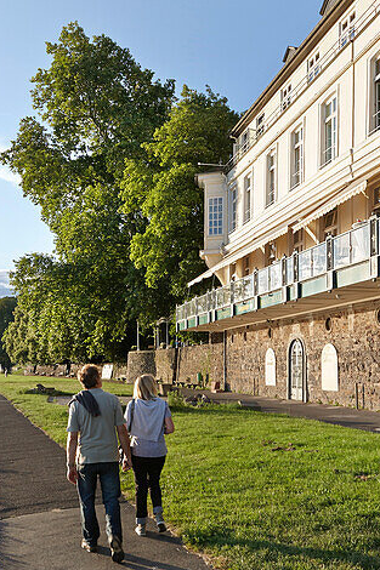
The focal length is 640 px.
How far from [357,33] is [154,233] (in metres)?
15.0

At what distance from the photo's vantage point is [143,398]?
7.06 m

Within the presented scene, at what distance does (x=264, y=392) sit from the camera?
28426 millimetres

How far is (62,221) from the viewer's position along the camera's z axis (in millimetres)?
36808

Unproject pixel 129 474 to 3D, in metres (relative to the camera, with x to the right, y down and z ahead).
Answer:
(-0.97, 3.07, 10.09)

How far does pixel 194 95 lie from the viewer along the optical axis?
125 ft

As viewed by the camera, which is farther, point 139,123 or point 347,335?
point 139,123

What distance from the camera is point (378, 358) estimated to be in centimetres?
1945

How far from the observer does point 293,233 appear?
27.8m

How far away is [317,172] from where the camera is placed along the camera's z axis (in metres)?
24.0

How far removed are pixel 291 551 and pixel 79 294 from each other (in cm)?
3020

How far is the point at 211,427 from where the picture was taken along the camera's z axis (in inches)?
580

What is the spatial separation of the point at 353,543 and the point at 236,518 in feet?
5.04

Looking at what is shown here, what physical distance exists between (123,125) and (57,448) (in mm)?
27071

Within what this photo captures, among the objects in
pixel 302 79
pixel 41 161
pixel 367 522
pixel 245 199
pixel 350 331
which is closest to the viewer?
pixel 367 522

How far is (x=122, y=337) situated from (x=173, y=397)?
1835 centimetres

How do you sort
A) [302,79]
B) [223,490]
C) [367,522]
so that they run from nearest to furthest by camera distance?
[367,522] < [223,490] < [302,79]

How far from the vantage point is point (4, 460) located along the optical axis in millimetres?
12264

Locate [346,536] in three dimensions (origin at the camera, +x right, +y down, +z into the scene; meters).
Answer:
(1.49, 2.40, 5.91)

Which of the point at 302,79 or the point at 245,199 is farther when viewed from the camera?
the point at 245,199

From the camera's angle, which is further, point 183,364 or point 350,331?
point 183,364

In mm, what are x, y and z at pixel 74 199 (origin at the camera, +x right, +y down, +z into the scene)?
(-6939, -5045, 39251)

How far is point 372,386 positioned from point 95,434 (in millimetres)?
15009
